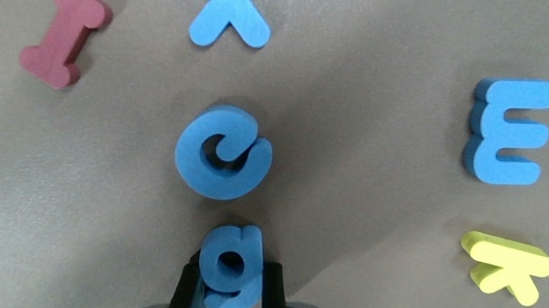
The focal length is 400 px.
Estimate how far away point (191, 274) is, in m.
0.149
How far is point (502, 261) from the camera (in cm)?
15.0
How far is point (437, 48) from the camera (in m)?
0.137
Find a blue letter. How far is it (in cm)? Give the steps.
Location: (499, 95)
Opposite edges: (470, 121), (547, 138)
Apparent span = sqrt((547 - 470)^2 + (138 - 121)^2) = 79 px
True span ≈ 2.6 cm
Depth = focal length * true span / apparent span = 400 * 2.6 / 79 = 13.2 cm
